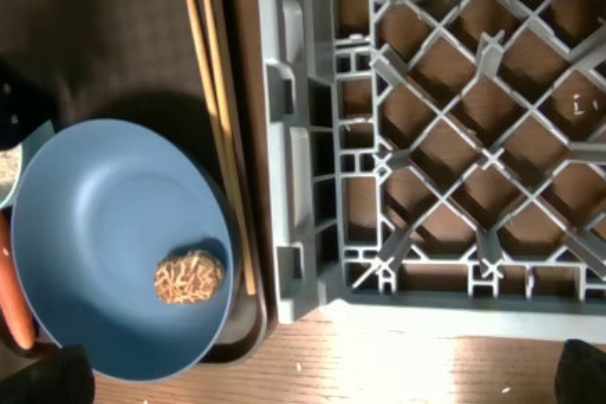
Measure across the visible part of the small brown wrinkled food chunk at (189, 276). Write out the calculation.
True span ≈ 4.1 cm
Edges: (189, 251), (189, 303)
Apparent span = 303 - 251 = 52 px
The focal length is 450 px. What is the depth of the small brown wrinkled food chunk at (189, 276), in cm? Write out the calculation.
Depth = focal length * true span / apparent span = 450 * 4.1 / 52 = 35.5 cm
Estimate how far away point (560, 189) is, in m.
0.29
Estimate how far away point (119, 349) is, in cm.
36.8
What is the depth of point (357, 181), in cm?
32.0
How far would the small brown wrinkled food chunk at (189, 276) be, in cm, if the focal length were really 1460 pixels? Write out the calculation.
Depth = focal length * true span / apparent span = 1460 * 4.1 / 52 = 115.1 cm
